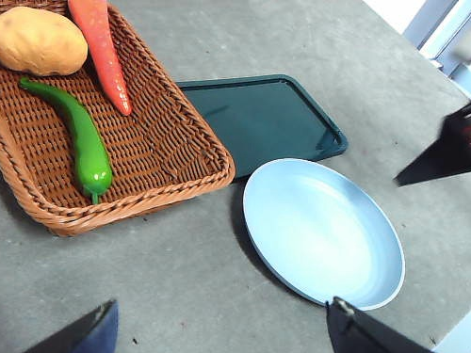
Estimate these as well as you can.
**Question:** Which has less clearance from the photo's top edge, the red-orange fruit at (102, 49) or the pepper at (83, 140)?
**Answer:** the red-orange fruit

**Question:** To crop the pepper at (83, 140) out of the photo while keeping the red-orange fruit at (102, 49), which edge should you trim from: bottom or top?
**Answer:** bottom

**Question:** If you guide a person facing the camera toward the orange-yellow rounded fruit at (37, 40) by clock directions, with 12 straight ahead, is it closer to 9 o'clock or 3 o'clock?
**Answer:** 3 o'clock

